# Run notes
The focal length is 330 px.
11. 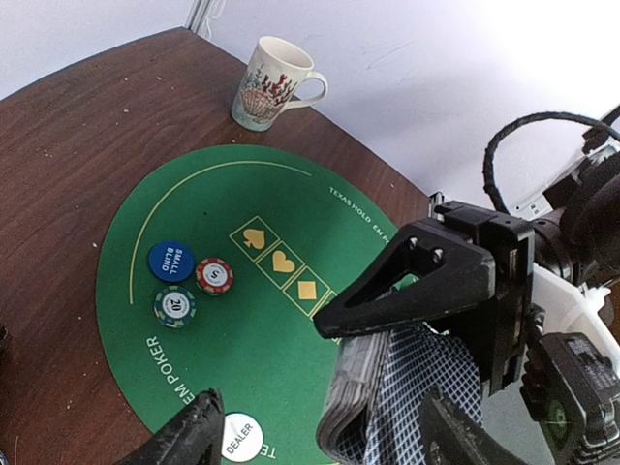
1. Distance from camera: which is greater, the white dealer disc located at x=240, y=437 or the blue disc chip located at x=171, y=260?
the blue disc chip
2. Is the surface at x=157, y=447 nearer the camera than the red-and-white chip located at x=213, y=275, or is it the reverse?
the surface at x=157, y=447
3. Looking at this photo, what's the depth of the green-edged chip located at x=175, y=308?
28 cm
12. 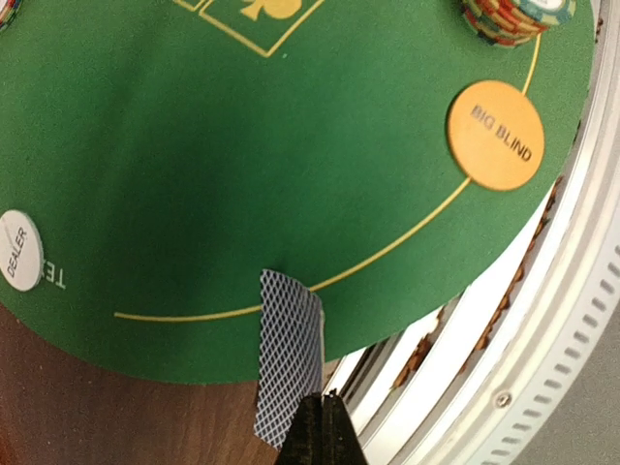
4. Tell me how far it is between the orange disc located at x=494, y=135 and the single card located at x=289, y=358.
13 cm
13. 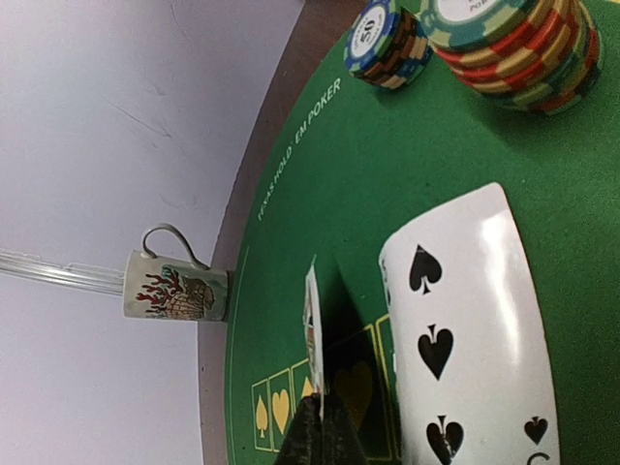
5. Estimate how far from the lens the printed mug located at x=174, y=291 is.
38 cm
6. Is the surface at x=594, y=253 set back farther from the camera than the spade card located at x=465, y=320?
nope
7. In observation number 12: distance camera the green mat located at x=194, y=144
13 cm
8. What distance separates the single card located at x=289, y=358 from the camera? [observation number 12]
12 cm
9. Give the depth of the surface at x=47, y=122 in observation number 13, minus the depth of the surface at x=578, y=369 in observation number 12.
26 cm
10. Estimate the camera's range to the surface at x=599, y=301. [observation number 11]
10 cm
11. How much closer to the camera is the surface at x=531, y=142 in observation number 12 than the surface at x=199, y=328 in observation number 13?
58 cm
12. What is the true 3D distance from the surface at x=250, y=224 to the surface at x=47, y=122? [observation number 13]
45 cm
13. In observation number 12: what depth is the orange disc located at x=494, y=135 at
12 cm
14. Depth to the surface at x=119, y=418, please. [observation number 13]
50 cm
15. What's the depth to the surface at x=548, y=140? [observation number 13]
7 cm
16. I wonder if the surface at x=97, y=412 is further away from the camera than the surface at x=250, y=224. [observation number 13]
yep
